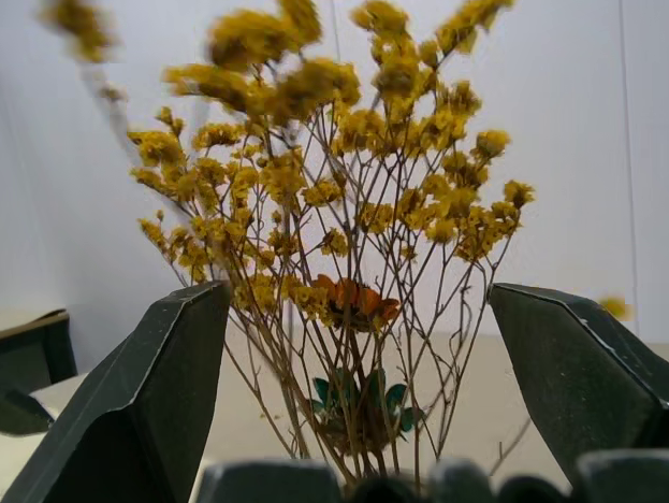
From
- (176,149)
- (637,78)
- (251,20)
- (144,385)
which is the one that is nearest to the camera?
(144,385)

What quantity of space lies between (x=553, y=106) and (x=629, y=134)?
0.313 feet

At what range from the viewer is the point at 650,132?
518mm

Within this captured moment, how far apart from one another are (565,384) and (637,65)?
1.952 feet

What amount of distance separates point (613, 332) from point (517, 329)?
0.97 inches

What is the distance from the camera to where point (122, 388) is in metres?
0.06

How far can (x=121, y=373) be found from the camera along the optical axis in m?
0.06

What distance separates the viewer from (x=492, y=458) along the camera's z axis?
1.208 feet

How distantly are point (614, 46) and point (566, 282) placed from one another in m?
0.30

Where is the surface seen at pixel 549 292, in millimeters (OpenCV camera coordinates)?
(43, 8, 85)

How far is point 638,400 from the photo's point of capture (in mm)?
61

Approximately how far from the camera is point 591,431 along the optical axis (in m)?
0.07

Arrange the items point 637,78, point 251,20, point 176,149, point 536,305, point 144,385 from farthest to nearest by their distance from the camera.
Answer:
point 637,78
point 176,149
point 251,20
point 536,305
point 144,385

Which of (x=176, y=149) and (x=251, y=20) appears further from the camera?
(x=176, y=149)

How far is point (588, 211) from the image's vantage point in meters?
0.56

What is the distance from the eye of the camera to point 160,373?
63 mm

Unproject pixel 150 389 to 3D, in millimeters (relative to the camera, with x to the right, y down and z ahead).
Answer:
(-27, 20, 61)

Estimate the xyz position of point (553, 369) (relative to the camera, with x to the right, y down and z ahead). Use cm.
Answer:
(4.1, 2.2, 7.9)

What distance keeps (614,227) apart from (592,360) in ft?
1.91

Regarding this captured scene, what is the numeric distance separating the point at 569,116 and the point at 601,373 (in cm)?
58.4

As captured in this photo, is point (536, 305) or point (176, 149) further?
point (176, 149)

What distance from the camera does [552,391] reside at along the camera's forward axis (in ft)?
0.26
